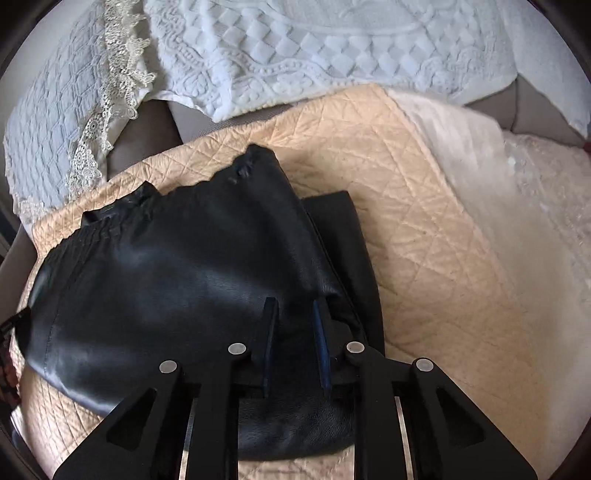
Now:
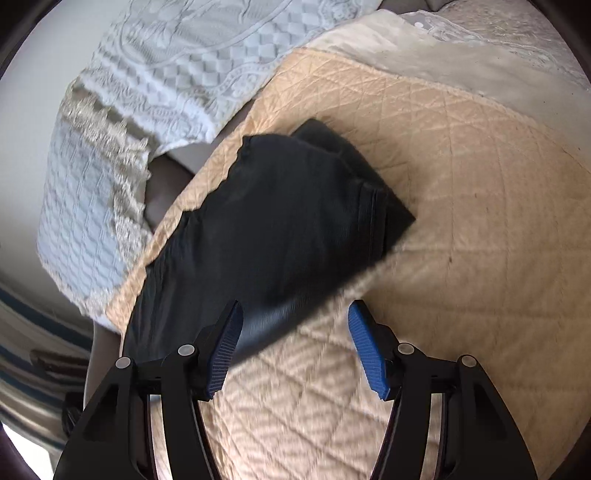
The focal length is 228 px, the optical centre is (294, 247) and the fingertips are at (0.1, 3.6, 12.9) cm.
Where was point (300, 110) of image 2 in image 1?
[334, 161]
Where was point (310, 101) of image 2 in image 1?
[352, 159]
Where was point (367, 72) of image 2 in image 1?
[435, 175]
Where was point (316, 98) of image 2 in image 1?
[361, 161]
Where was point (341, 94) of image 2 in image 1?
[392, 180]
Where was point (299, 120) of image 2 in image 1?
[328, 173]
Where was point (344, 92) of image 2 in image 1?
[397, 180]
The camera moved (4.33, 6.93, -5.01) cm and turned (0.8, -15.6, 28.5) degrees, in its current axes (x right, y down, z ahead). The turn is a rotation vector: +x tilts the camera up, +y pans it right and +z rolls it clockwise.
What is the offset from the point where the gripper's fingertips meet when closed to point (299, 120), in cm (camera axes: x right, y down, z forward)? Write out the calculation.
Same point in image 1: (328, 173)
Lens distortion: large, but it mostly cancels out here
With the camera's turn undone = (328, 173) rotated by (-0.8, 15.6, -28.5) degrees = (350, 149)
Parallax in x = 350 - 299 = 51 px
Pixels from centre = 350 - 294 = 56 px
Depth = (focal length × move right - pixels from centre × move ahead) / parallax = (228 × 4.33 - 56 × (-5.01)) / 51 = (987.24 - (-280.56)) / 51 = 1267.8 / 51 = 24.9 cm
Right of the camera ≈ 0.6 cm
Down from the camera ≈ -15.7 cm
Offset = (right, down, depth) - fingertips = (0.6, -15.7, 24.9) - (0.1, 3.6, 12.9) = (0.5, -19.3, 12.0) cm
If I closed now, would that point be between the fingertips? no
